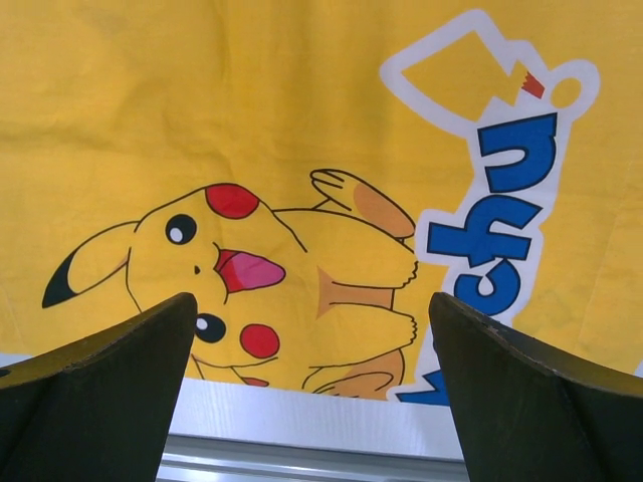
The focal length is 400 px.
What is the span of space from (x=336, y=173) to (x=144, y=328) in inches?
6.92

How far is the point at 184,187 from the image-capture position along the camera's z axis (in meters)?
0.274

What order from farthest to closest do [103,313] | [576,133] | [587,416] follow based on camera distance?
[103,313] > [576,133] > [587,416]

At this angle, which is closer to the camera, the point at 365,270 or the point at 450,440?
the point at 365,270

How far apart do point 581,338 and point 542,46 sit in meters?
0.201

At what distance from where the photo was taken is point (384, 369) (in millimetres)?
316

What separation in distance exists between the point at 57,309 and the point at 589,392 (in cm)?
38.6

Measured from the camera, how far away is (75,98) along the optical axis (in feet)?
0.850

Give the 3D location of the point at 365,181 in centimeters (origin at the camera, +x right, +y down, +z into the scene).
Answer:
(2.8, -4.1, 25.6)

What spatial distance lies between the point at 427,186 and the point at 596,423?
20.3 cm

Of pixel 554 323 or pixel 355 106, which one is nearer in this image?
pixel 355 106

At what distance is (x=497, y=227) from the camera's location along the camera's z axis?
0.257 metres

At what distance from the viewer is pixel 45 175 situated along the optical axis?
285mm

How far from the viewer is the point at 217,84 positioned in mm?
243

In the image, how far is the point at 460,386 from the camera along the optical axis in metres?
0.119

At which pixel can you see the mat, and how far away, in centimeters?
[301,130], 24.8 centimeters

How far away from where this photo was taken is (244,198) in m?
0.271

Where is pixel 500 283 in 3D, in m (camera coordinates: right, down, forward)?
(0.125, 0.027, 0.272)
